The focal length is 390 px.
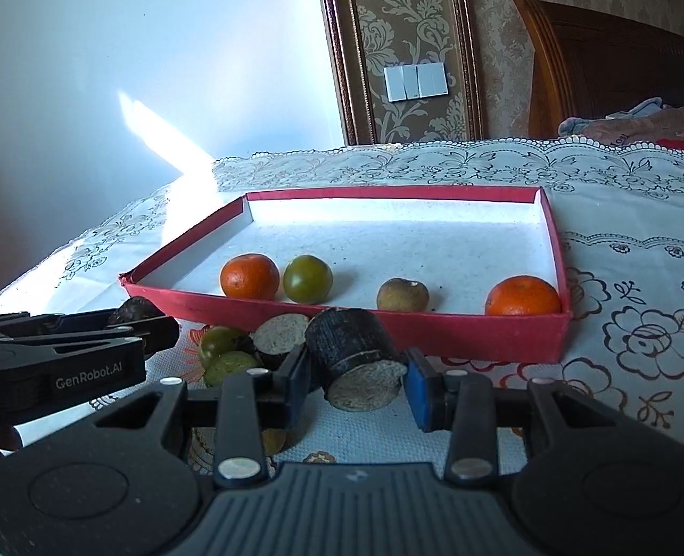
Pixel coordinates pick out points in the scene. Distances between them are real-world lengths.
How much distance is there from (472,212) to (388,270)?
106 mm

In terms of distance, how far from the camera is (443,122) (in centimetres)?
98.1

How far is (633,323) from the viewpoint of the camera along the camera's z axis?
19.4 cm

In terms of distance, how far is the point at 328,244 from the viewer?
361 millimetres

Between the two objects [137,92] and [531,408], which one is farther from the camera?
[137,92]

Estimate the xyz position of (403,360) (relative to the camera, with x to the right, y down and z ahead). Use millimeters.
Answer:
(20, 27, 128)

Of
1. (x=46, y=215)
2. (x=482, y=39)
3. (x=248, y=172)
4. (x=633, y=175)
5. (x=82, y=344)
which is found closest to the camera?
(x=82, y=344)

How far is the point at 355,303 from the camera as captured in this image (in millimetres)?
271

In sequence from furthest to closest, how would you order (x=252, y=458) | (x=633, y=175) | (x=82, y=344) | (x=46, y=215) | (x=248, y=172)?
1. (x=46, y=215)
2. (x=248, y=172)
3. (x=633, y=175)
4. (x=82, y=344)
5. (x=252, y=458)

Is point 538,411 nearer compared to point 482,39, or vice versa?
point 538,411

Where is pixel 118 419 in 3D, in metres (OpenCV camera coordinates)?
(-0.047, 0.030, 0.071)

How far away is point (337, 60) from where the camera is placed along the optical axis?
82.0 cm

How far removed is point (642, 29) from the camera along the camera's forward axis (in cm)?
107.0

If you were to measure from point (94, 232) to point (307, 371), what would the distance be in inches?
23.32

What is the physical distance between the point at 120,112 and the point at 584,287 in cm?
97.8

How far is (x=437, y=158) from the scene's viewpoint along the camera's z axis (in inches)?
21.81

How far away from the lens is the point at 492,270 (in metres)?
0.276

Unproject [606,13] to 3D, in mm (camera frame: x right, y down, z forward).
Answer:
(1042, -1034, 1038)

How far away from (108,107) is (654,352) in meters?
1.055

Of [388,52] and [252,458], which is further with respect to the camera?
[388,52]

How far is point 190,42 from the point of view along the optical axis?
767 millimetres

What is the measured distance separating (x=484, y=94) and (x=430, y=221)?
0.892 metres

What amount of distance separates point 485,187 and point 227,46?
0.770 metres
